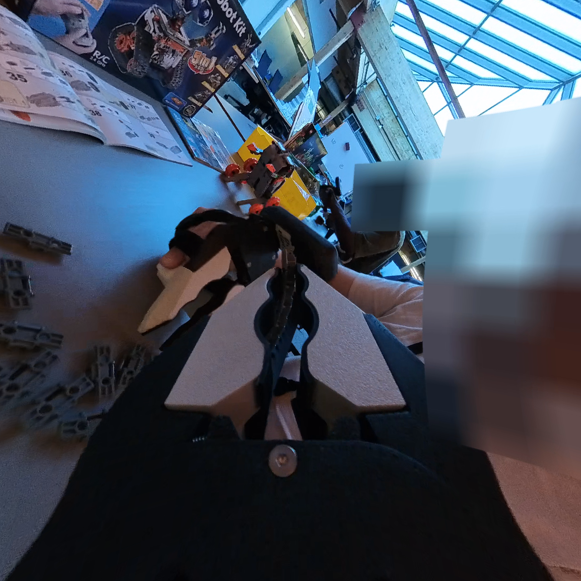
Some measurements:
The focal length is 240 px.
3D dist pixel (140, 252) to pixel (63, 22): 13 inches.
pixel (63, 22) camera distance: 12 inches.
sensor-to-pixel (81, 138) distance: 11 inches.
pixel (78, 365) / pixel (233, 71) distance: 25 inches.
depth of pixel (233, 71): 21 inches.
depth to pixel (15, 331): 6 inches.
